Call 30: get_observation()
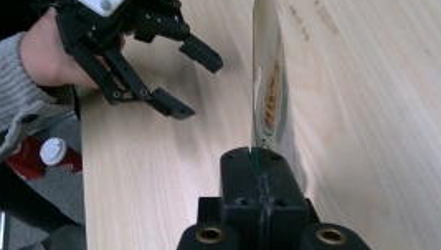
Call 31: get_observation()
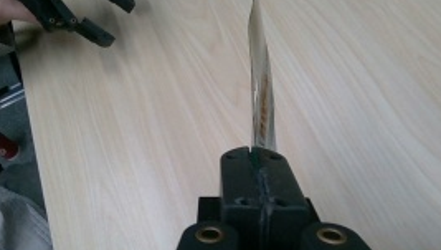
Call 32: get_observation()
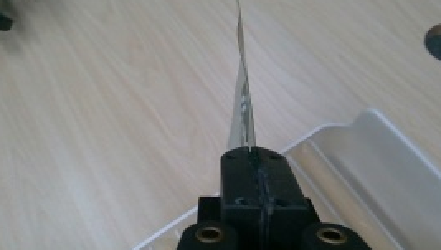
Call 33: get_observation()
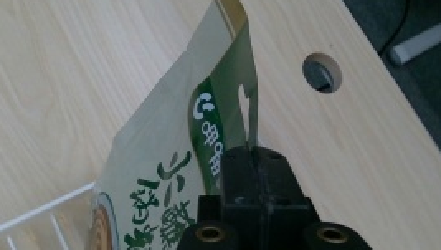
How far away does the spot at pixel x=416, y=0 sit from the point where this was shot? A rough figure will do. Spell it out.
One hundred forty-five centimetres
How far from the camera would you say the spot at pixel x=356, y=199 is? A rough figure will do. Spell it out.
Thirty-seven centimetres
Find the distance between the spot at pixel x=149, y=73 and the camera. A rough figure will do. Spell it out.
Thirty-four centimetres
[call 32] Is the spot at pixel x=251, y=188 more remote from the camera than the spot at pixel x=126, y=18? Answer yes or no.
No
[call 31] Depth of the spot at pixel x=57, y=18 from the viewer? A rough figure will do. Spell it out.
Thirty-nine centimetres
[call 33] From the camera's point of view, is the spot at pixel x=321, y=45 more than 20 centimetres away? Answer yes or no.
Yes
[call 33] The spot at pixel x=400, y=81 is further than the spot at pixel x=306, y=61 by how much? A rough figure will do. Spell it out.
Ninety-two centimetres
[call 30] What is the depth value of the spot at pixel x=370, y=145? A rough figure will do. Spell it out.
Twenty-nine centimetres
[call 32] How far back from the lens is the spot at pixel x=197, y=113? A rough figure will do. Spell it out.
Thirty-nine centimetres
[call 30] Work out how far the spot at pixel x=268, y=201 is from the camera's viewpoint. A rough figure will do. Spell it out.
Eight centimetres
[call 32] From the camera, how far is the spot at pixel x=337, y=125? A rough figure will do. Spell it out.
Thirty-six centimetres
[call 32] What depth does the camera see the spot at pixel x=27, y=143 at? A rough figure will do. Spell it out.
Forty-one centimetres
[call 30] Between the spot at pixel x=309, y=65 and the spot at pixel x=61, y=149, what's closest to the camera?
The spot at pixel x=309, y=65
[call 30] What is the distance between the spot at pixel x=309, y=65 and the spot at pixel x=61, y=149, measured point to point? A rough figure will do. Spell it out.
One hundred one centimetres
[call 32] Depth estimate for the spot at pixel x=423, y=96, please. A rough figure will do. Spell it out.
Thirty-six centimetres
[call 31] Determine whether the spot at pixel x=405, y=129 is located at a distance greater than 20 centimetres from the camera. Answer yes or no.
Yes
